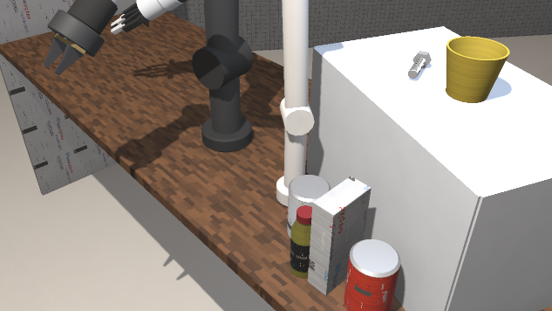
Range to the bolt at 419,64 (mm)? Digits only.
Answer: 807
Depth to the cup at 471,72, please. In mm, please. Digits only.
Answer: 705
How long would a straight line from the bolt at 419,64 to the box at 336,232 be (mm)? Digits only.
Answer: 309
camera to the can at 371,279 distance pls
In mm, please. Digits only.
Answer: 710
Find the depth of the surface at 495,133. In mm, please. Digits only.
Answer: 675
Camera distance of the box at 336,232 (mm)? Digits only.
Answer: 737
